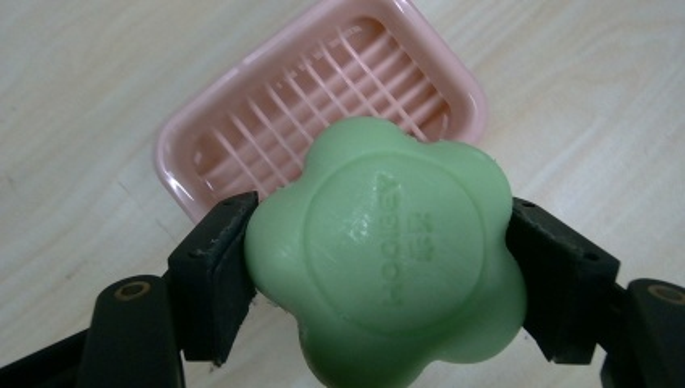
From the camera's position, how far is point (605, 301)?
6.8 centimetres

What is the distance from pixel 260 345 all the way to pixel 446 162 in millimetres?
132

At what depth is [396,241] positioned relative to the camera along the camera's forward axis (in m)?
0.07

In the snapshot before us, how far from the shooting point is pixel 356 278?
0.07m

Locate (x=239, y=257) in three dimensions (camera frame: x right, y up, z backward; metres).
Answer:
(-0.023, -0.014, -0.078)

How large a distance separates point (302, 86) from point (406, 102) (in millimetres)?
46

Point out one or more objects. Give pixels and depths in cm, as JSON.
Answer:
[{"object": "pink slatted soap dish", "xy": [323, 89], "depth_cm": 15.7}, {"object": "green flower-shaped soap", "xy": [388, 256], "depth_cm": 7.0}]

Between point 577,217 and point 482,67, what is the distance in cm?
8.8

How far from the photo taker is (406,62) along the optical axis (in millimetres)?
152

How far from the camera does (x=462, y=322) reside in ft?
0.24

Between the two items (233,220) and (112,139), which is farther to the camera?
(112,139)

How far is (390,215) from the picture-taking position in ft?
0.23

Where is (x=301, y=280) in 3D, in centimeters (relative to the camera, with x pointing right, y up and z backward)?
(-0.8, -1.7, -7.0)

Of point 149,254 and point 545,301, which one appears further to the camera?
point 149,254

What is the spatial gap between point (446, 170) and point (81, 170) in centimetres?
17.2

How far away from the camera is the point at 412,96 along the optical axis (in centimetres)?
15.5

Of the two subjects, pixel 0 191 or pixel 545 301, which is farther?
pixel 0 191

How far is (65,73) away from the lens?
16.7cm
